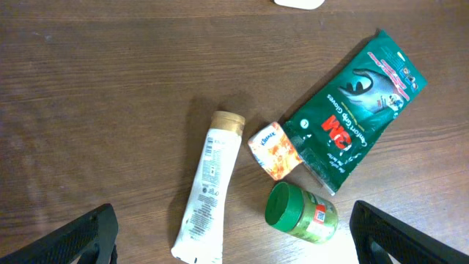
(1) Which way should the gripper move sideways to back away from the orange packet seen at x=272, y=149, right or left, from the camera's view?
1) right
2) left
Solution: 2)
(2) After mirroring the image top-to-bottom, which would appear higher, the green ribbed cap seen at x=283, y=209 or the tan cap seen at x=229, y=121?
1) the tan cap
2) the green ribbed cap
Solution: 2)
